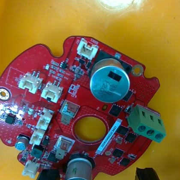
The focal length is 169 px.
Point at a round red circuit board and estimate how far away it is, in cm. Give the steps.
Position in the image: (82, 107)
Endpoints: (16, 148), (143, 65)
Size in the image = sqrt((143 - 16)^2 + (148 - 65)^2) = 152 px
Real size: about 8.3 cm
Depth = focal length * real size / size in the image = 169 * 8.3 / 152 = 9.2 cm
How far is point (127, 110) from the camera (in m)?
0.091
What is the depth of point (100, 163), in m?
0.108
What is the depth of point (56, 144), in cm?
9.9
